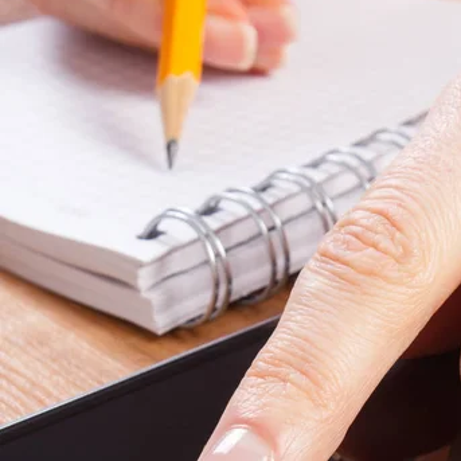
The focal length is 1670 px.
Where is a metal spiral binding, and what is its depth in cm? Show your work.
Location: (270, 218)
Edge pixels: (184, 325), (424, 116)
Size in pixels = sqrt((424 - 184)^2 + (325 - 116)^2) = 318 px
Real size: about 5.0 cm
Distance from the camera = focal length * real size / size in pixels = 1670 * 5.0 / 318 = 26.3 cm
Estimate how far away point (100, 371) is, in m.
0.244
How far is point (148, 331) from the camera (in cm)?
25.4
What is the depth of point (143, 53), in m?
0.347
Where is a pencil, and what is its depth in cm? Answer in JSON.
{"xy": [182, 45], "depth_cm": 30.8}
